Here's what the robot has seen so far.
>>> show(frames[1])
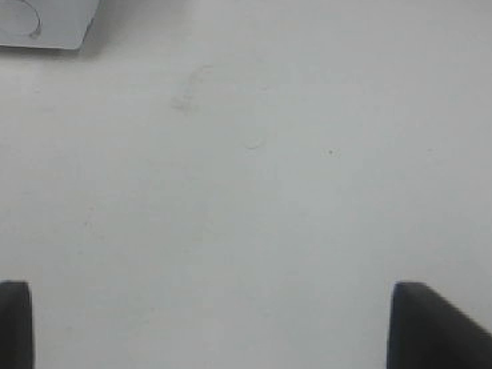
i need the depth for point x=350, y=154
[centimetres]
about 48.1 cm

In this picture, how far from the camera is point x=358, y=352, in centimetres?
about 38.4 cm

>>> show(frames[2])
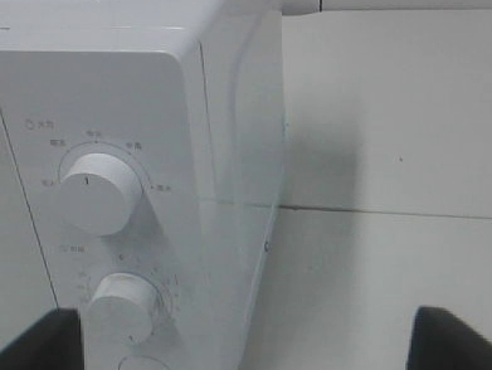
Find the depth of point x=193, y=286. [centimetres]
about 33.6 cm

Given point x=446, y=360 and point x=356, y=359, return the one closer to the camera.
point x=446, y=360

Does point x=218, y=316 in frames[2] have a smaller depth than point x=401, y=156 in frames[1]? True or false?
true

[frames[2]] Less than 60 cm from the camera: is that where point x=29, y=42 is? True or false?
true

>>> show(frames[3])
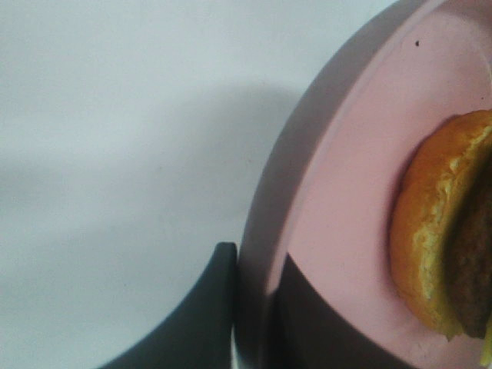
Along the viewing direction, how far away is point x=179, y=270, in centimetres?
about 28.0 cm

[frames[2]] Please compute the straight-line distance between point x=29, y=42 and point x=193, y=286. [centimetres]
about 14.7 cm

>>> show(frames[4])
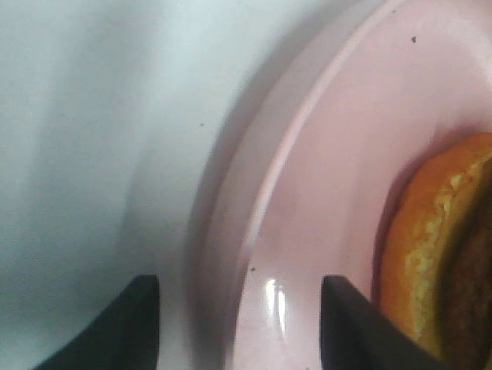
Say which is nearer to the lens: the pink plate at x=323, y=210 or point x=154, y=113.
point x=154, y=113

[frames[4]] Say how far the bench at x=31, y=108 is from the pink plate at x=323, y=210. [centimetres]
about 9.6 cm

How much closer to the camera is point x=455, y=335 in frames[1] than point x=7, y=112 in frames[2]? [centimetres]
19.9 cm

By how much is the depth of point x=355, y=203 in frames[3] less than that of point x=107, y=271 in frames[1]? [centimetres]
27.0 cm

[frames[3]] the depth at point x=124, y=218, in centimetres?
about 24.5 cm

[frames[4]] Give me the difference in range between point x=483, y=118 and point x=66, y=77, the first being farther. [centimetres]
about 10.9 cm

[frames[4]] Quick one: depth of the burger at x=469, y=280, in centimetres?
about 16.6 cm

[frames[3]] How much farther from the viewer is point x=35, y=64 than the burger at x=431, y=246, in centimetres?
about 5.8 cm

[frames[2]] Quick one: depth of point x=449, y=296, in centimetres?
about 49.5 cm

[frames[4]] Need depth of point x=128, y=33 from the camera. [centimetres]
about 11.7 cm

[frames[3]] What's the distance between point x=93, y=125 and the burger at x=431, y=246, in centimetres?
about 18.2 cm

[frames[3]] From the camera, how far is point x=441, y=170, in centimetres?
about 14.0 cm

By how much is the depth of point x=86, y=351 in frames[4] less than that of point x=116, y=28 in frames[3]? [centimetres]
13.5 cm

